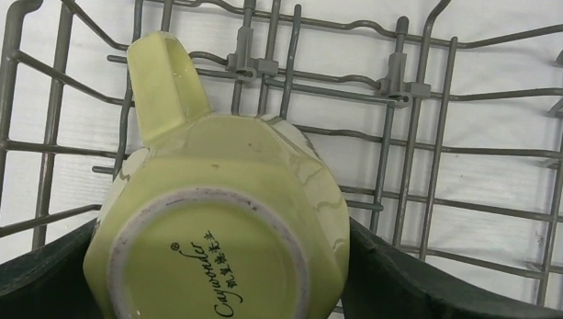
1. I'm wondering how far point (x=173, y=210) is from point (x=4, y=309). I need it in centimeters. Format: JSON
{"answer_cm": 3.9}
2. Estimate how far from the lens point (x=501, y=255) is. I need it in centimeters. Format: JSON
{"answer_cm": 23.3}
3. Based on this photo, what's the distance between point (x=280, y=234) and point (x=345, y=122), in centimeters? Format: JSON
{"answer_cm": 14.5}
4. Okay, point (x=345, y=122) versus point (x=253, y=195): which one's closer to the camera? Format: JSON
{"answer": "point (x=253, y=195)"}
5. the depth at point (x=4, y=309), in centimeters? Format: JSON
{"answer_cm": 6.7}
